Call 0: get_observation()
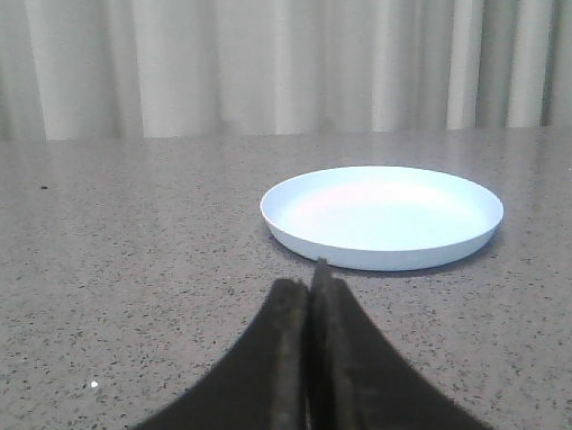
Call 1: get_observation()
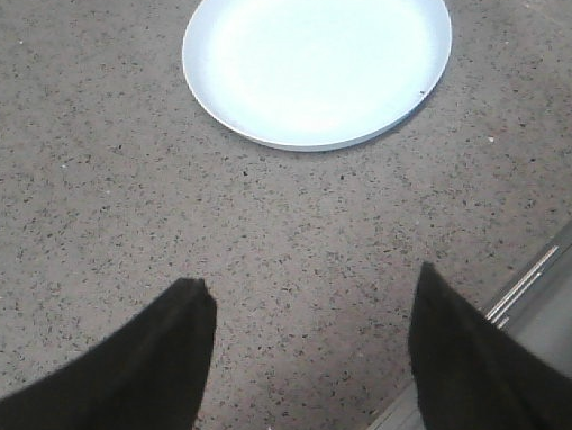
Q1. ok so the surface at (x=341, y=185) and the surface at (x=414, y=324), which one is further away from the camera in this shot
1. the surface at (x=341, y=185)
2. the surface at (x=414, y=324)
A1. 1

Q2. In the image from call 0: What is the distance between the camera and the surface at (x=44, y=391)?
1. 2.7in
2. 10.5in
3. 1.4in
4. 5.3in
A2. 2

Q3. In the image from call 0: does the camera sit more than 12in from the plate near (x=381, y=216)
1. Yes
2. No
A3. 1

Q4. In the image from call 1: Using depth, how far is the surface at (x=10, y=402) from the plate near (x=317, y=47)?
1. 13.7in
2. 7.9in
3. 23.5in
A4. 1

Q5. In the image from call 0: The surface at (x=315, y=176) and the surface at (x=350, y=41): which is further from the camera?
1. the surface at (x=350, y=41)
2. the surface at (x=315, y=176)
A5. 1

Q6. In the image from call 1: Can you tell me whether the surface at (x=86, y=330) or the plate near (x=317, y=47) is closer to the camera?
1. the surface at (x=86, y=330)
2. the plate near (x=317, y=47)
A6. 1

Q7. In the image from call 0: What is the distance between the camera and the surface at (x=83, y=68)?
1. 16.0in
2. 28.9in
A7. 2

